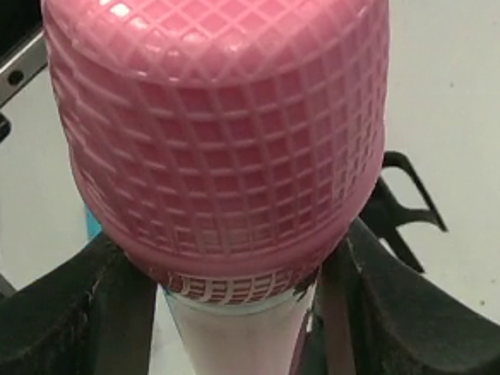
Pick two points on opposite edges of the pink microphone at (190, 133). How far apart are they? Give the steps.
Actual size ~ 4.2 cm
Opposite edges: (69, 140), (382, 124)
Apparent size = sqrt((382 - 69)**2 + (140 - 124)**2) = 313 px
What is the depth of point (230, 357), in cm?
14.0
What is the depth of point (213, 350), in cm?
13.7
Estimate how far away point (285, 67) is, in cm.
7.3
